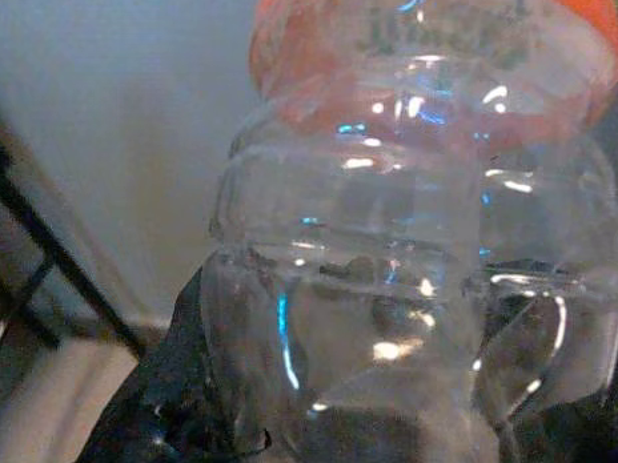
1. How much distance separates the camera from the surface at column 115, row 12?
Approximately 19.9 in.
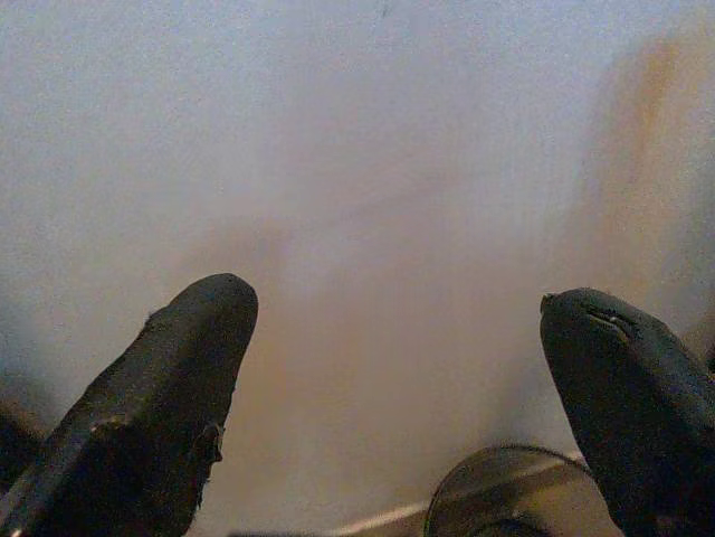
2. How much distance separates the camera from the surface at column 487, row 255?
Approximately 15.9 in.
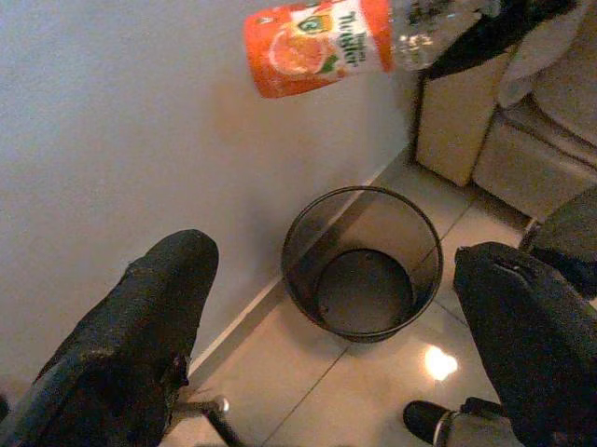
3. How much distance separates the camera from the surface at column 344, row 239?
Approximately 33.0 in.
